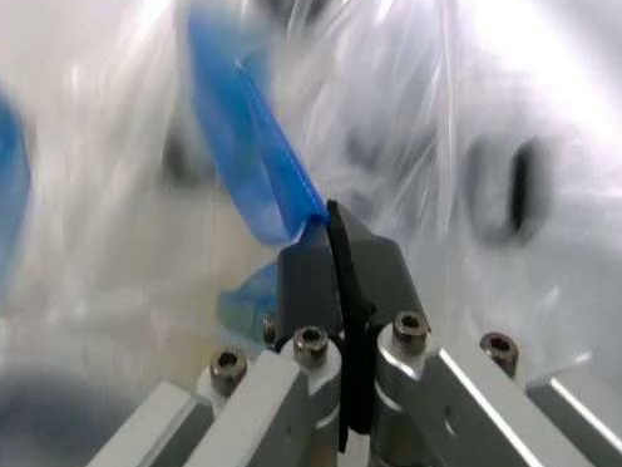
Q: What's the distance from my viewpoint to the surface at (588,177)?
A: That's 16.4 centimetres.
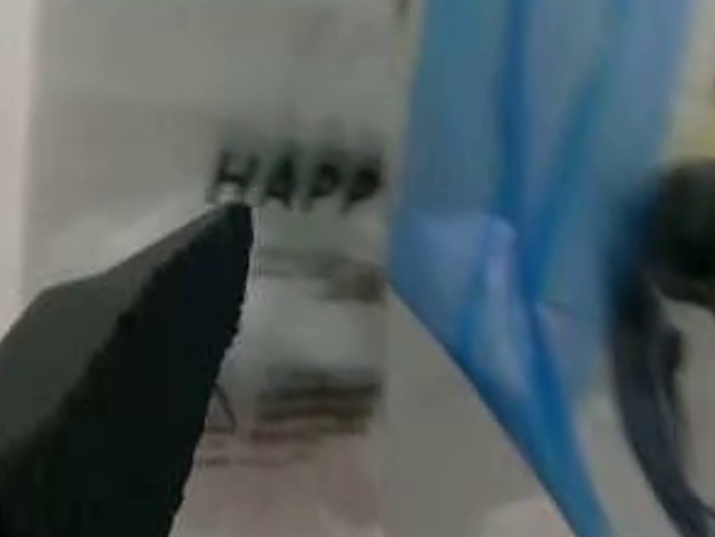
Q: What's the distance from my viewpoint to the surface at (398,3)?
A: That's 25.7 centimetres.
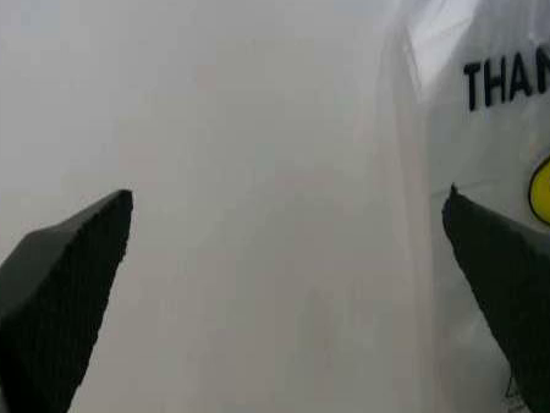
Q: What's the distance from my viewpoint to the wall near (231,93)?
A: That's 35.8 centimetres.
